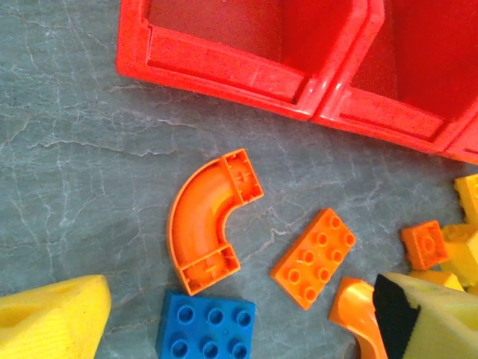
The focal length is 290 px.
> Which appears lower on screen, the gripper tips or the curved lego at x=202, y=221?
In the photo, the gripper tips appear lower than the curved lego at x=202, y=221.
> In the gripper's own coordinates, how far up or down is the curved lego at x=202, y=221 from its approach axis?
Move the gripper 22 mm down.
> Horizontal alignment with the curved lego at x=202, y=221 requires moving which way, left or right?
That's left.
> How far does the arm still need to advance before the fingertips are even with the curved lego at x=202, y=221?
Something like 72 mm.
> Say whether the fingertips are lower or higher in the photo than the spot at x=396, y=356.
The fingertips are higher in the photo.
